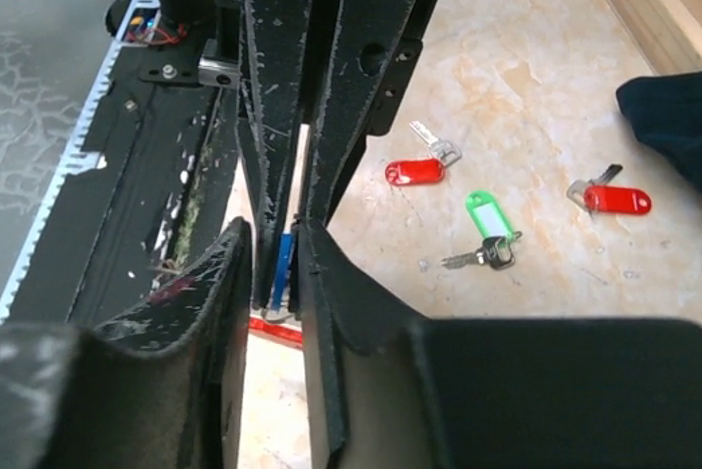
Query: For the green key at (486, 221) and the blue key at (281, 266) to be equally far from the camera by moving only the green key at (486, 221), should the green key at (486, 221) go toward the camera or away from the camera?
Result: toward the camera
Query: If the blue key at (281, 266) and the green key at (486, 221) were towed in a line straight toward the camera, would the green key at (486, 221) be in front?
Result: no
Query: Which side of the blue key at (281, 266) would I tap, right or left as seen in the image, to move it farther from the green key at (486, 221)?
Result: right
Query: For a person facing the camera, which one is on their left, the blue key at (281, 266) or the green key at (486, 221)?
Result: the green key
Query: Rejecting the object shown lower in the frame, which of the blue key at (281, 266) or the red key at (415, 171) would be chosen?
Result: the red key
